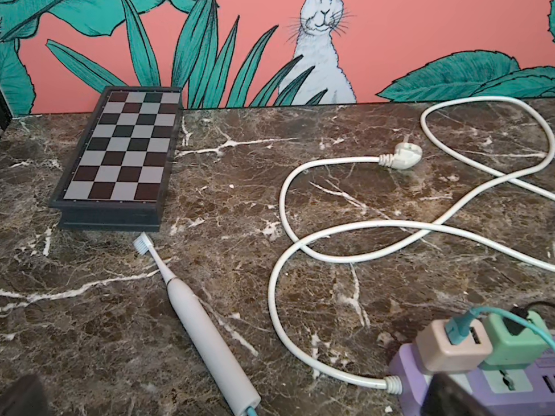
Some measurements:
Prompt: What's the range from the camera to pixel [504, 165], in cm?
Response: 57.3

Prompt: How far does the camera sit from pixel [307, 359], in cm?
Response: 35.9

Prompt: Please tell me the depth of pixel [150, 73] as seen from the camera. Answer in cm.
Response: 58.9

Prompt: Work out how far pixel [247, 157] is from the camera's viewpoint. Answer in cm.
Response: 54.7

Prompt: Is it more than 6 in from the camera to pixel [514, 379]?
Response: yes

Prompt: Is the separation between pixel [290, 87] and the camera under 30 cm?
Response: no

